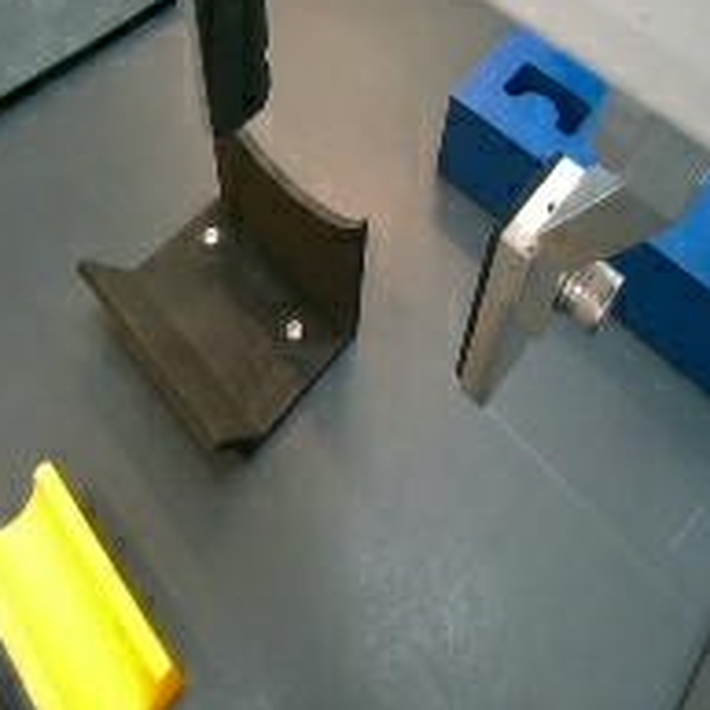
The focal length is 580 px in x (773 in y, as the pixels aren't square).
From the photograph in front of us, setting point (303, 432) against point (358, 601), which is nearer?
point (358, 601)

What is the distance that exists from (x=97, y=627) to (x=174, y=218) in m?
0.202

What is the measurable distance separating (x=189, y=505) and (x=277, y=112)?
23.5 centimetres

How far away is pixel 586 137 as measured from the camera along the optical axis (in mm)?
352

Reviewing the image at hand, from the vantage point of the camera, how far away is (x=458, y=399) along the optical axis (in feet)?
1.082

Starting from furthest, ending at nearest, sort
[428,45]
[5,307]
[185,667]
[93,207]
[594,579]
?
1. [428,45]
2. [93,207]
3. [5,307]
4. [594,579]
5. [185,667]

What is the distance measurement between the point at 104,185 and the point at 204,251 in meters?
0.091

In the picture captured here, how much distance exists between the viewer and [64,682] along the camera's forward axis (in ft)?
0.765

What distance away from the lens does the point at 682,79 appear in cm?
6.8

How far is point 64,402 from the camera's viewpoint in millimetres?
312

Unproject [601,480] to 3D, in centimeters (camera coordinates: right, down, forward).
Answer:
(13.1, 5.0, 31.4)

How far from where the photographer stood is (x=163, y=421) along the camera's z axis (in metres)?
0.311

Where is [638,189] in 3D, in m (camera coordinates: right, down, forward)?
(0.045, -0.020, 0.094)

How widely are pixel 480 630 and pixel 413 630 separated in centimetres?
3.1

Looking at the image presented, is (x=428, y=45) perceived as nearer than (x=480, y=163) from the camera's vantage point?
No

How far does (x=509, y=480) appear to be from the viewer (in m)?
0.311

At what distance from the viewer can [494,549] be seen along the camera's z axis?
0.295m

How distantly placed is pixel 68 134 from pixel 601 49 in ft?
1.359

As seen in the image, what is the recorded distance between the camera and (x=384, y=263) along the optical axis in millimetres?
368

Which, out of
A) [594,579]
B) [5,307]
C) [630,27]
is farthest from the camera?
[5,307]

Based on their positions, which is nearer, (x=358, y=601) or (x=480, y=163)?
(x=358, y=601)

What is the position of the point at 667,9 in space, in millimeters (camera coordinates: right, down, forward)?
(35, -30, 66)

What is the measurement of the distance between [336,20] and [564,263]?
1.367 ft
